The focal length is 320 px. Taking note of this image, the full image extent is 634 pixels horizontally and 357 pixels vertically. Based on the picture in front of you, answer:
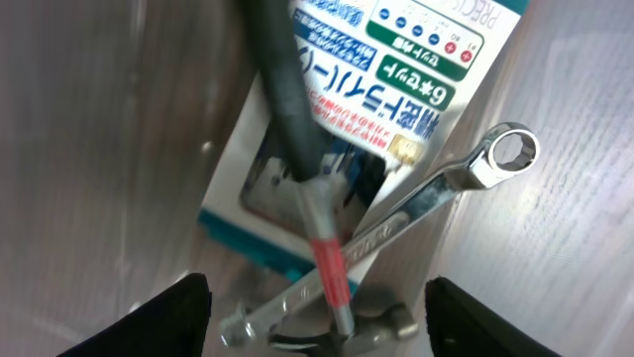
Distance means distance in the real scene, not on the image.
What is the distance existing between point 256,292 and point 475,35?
0.158 metres

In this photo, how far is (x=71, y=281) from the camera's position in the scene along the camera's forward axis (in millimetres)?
196

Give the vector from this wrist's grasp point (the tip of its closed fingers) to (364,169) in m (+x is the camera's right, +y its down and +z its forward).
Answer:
(0.019, -0.038, 0.032)

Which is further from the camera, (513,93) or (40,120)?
(40,120)

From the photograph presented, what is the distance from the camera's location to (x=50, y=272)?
0.646 ft

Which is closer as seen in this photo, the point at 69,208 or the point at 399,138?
the point at 399,138

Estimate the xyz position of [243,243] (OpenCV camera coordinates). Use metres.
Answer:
(-0.034, 0.029, 0.143)

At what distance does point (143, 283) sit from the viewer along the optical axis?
188 millimetres

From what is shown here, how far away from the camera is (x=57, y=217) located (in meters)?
0.187

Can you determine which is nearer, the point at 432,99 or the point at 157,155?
the point at 432,99

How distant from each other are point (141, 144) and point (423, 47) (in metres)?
0.145

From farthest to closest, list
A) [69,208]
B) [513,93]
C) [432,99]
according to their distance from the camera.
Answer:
[69,208], [513,93], [432,99]

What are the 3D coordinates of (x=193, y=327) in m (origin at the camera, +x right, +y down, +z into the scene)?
(-0.033, 0.039, 0.085)

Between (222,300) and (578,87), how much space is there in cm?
20.1

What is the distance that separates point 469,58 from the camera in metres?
0.112

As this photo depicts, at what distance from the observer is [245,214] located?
0.140 meters

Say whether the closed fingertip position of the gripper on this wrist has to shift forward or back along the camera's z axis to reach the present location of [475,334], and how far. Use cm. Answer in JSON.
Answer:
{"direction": "back", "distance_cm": 2.9}

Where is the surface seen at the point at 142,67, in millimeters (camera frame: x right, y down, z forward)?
(-89, -56, 160)

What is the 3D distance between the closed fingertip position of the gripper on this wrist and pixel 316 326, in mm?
93

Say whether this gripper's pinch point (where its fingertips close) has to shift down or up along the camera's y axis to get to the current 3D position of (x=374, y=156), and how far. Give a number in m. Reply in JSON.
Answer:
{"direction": "up", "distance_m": 0.043}

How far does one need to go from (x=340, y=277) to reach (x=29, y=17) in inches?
7.94

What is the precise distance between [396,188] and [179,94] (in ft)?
0.378

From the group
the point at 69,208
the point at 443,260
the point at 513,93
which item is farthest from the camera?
the point at 69,208

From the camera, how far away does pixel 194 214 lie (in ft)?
0.568

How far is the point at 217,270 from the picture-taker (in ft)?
0.585

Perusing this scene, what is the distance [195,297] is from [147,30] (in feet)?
0.444

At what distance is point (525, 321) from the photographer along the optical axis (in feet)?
0.519
